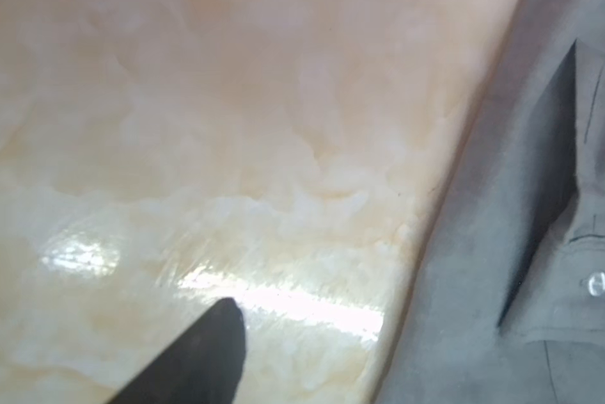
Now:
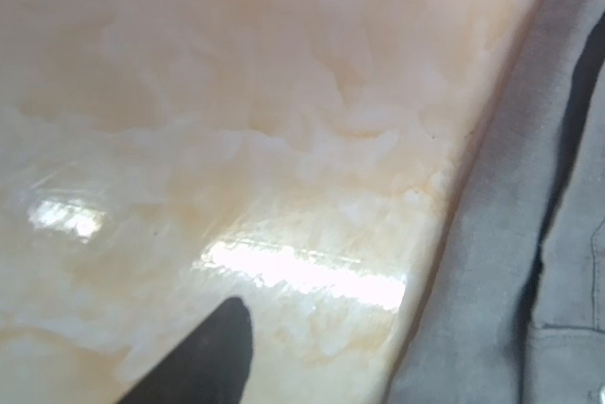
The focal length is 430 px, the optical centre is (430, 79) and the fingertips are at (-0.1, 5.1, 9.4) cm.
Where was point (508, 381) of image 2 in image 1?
out of view
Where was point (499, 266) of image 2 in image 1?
[461, 310]
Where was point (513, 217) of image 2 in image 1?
[471, 265]
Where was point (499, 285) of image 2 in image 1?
[462, 326]
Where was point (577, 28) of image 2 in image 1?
[522, 98]
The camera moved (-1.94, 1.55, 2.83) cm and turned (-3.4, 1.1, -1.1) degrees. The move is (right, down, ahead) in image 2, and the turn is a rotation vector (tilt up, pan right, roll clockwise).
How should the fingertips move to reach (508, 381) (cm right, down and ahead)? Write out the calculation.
Match in image 1: out of view, so can't triangulate
Depth ~ 17.0 cm
Right of the camera ~ 3.1 cm
Down from the camera ~ 11.2 cm
Offset = (right, down, depth) - fingertips = (3.1, 11.2, 17.0) - (-0.1, 5.1, 9.4) = (3.2, 6.1, 7.6) cm
Would the fingertips close on that exact spot? no
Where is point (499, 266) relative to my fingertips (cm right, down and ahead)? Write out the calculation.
Match in image 1: (461, 310)
Lens distortion: small
Without the rotation = (461, 310) rotated by (3.4, -1.1, 1.1) degrees = (448, 278)
Shift in x = 448 - 499 = -51 px
Pixels from centre = 448 - 430 = 18 px
Depth = (focal length * move right - pixels from centre * move ahead) / shift = (430 * (-1.94) - 18 * 2.83) / (-51) = (-834.2 - 50.94) / (-51) = -885.14 / (-51) = 17.4 cm
Right of the camera ~ 2.8 cm
Down from the camera ~ 7.1 cm
Offset = (right, down, depth) - fingertips = (2.8, 7.1, 17.4) - (-0.1, 5.1, 9.4) = (2.9, 2.0, 8.0) cm
Would the fingertips close on that exact spot? no
